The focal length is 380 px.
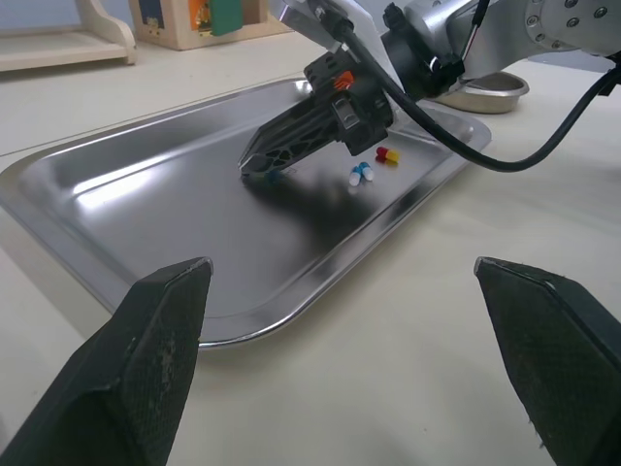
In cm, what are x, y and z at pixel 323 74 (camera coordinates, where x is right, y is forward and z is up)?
(0.6, 23.1, 9.4)

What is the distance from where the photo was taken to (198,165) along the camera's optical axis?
287 mm

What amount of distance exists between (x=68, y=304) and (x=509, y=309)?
17.6cm

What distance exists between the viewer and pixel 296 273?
195 millimetres

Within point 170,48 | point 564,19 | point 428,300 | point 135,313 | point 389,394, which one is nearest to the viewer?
point 135,313

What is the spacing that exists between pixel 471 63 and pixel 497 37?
2.0cm

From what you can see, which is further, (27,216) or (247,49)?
(247,49)

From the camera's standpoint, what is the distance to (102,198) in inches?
9.63

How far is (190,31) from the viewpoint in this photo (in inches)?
23.20

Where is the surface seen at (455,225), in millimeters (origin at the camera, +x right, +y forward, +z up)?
(86, 233, 3)

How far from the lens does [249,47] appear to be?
0.627 metres

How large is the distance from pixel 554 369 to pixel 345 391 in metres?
0.084

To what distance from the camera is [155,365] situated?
0.065m

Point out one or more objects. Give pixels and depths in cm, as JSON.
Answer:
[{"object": "red-yellow capsule", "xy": [387, 155], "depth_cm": 30.5}, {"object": "spare blue-white capsule", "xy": [359, 173], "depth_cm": 27.4}]

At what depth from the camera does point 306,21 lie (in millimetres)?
204

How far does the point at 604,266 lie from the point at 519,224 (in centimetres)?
4.9

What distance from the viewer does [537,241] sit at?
0.224 meters

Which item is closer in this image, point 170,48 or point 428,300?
point 428,300
